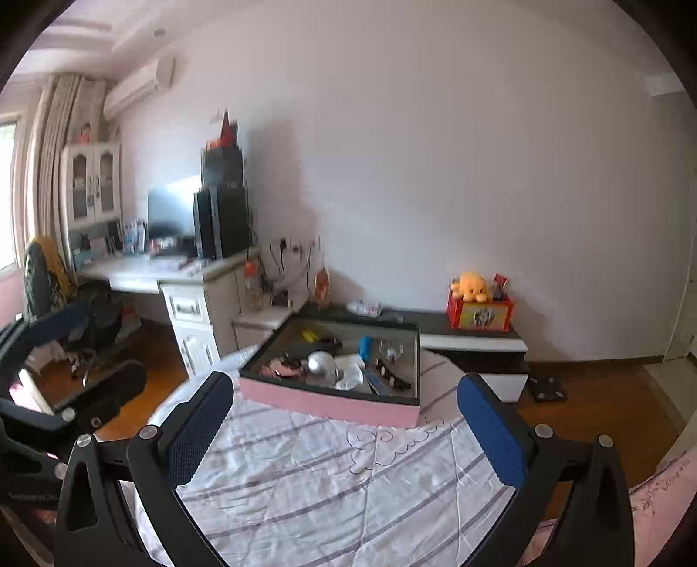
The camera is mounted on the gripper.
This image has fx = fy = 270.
Checking pixel (468, 280) against pixel (116, 254), the one with less depth is pixel (468, 280).
Measured from the camera, pixel (376, 254) is 5 ft away.
From where the picture was taken, pixel (299, 175) is about 4 ft away.
The range from the camera to pixel (312, 469) is 1 ft.
The camera sees pixel (166, 241) at a depth of 5 ft.
A string stretched from pixel (468, 280) to pixel (116, 254) would measure 8 ft.
